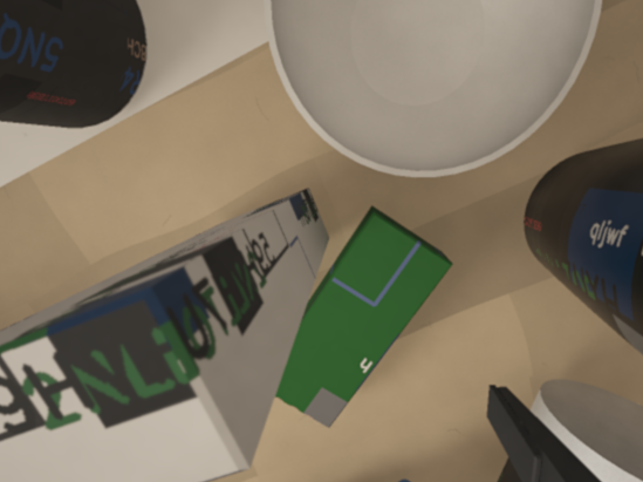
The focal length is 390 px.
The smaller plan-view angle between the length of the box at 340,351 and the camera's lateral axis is 58°.
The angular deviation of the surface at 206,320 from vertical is 0°.
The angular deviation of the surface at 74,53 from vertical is 0°.
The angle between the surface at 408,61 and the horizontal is 0°.
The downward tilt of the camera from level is 77°.
